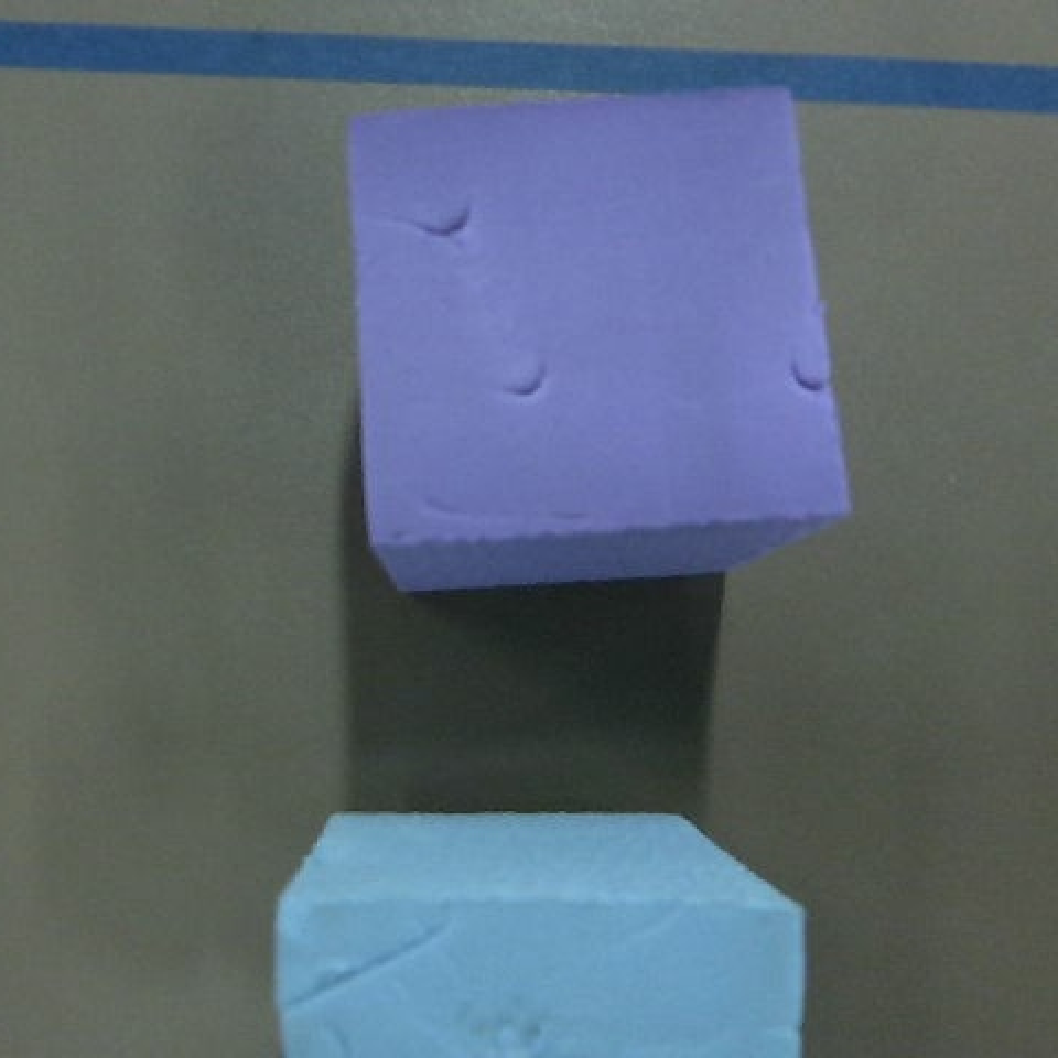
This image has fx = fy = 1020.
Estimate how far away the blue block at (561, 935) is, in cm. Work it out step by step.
True size ≈ 4.9 cm
Edges: (278, 935), (803, 935)
Size in pixels = 803 - 278 = 525 px
Depth = focal length * true size / size in pixels = 1020 * 4.9 / 525 = 9.5 cm
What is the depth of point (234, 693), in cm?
17.5
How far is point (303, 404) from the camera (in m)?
0.180
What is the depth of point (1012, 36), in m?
0.187
